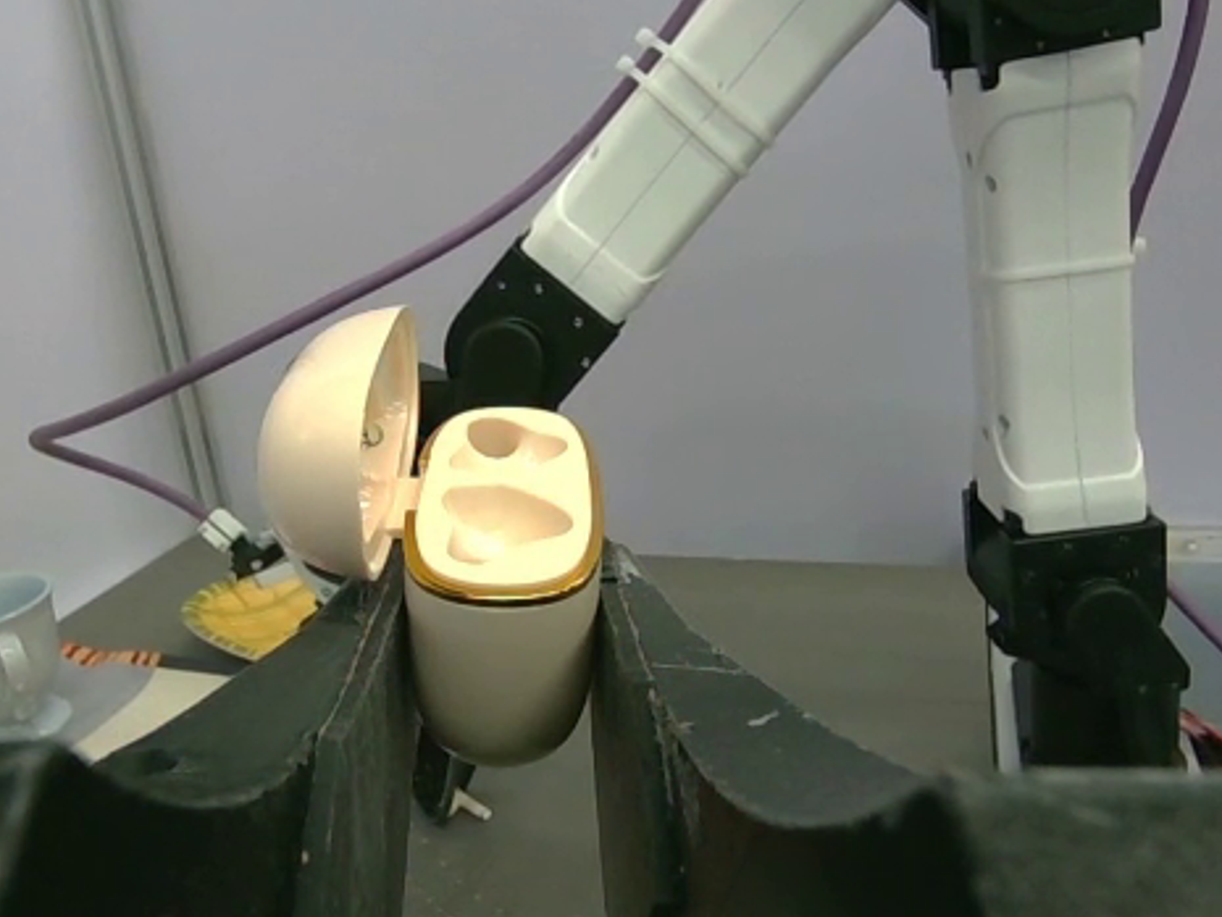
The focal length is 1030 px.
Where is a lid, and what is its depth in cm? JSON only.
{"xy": [340, 424], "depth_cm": 11.3}
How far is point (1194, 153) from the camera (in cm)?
65.1
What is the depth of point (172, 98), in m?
0.929
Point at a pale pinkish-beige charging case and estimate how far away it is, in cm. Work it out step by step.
Pixel: (497, 526)
Edges: (314, 339), (587, 686)
Size in pixels = √((587 - 314)² + (686 - 339)²) = 442 px
Physical size ≈ 5.4 cm
Distance = focal length · physical size / size in pixels = 1030 · 5.4 / 442 = 12.6 cm
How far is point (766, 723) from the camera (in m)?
0.085
